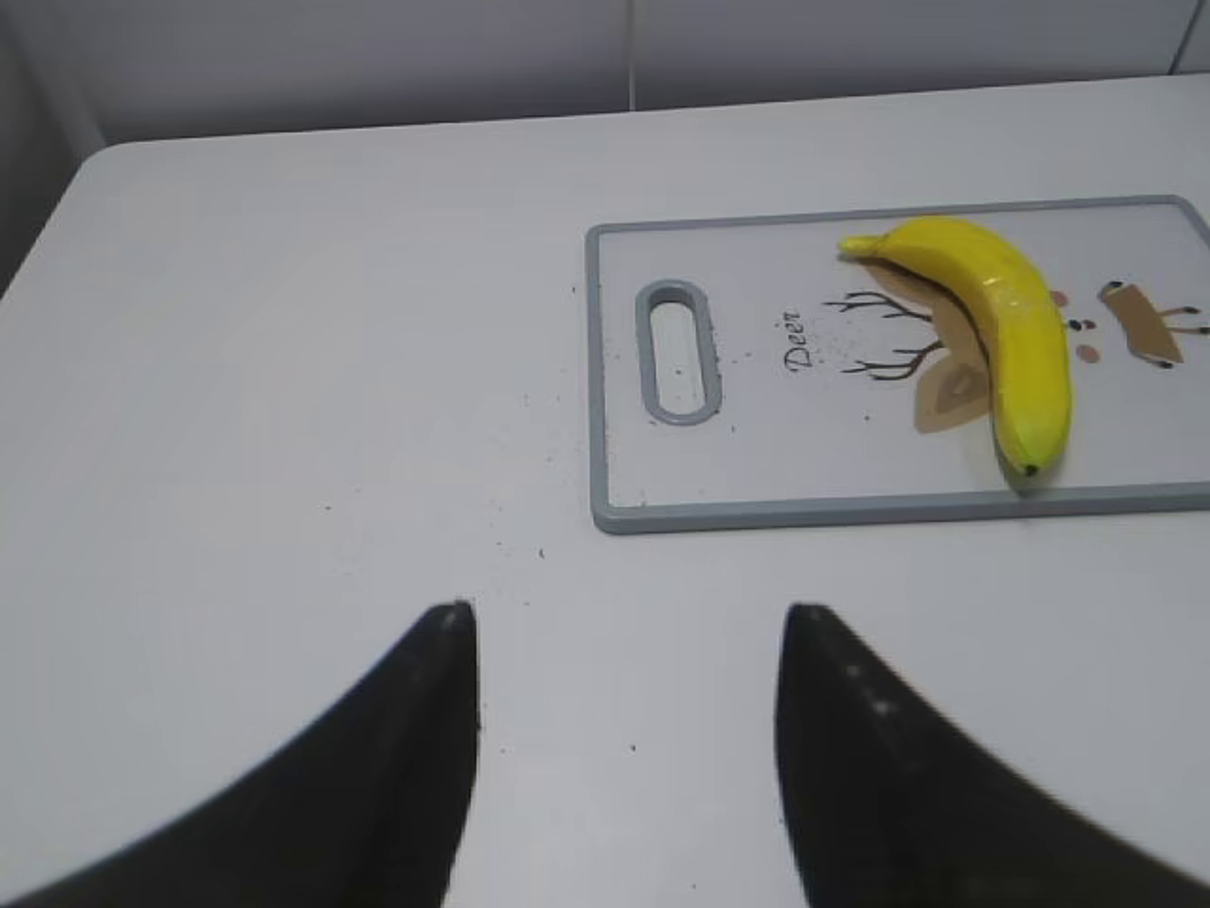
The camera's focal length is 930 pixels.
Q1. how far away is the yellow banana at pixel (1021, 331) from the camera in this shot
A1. ~44.9 cm

